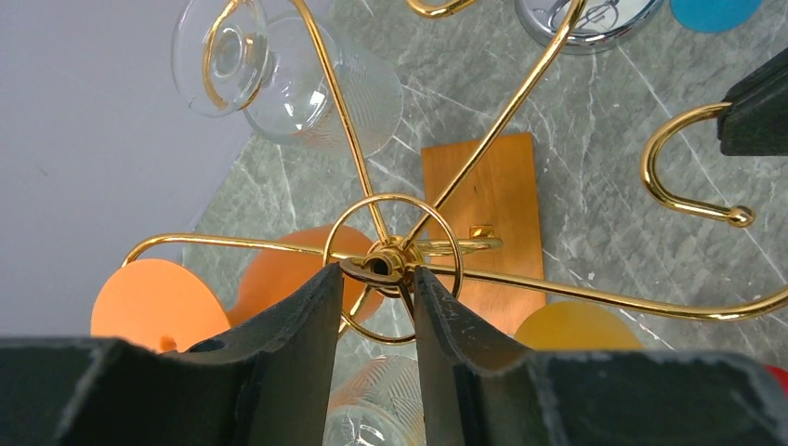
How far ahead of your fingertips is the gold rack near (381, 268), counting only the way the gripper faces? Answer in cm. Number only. 0.6
